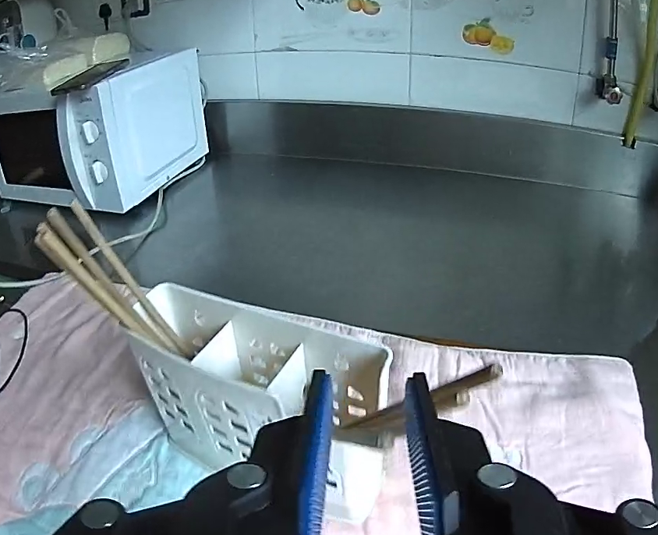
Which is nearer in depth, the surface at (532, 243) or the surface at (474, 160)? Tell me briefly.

The surface at (532, 243) is closer.

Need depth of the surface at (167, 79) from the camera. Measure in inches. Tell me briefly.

Close to 33.0 inches.

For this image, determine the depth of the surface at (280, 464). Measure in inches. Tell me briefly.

Approximately 3.4 inches.

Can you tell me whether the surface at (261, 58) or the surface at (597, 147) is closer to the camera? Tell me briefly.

That's the surface at (597, 147).

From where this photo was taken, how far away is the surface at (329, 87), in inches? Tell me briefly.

Depth: 37.5 inches.

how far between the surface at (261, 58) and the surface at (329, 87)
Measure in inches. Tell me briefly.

Just about 6.4 inches.

